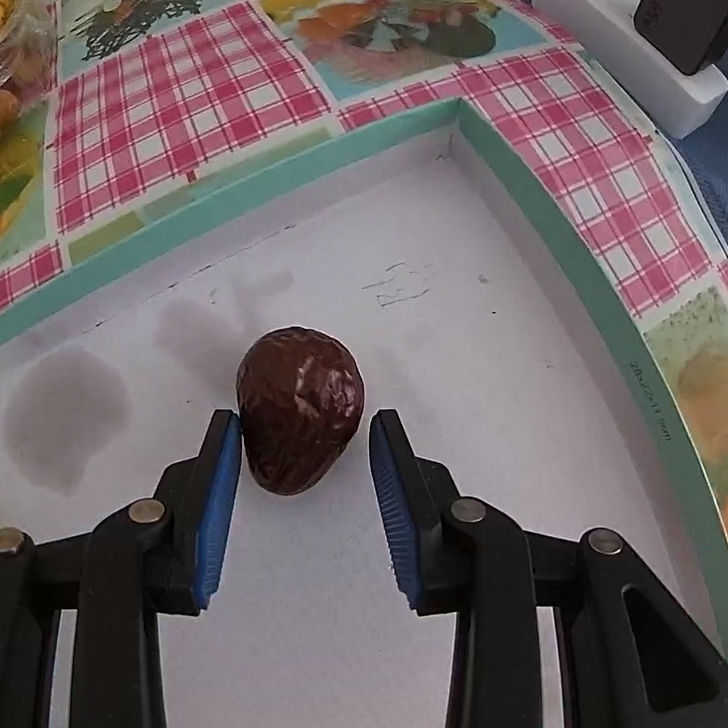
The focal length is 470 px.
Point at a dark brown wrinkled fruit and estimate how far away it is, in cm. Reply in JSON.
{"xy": [299, 417], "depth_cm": 10.9}
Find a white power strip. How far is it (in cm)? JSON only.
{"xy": [631, 30], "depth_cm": 15.3}
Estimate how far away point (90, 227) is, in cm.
17.2
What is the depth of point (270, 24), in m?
0.211
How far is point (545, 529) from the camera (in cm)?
11.6
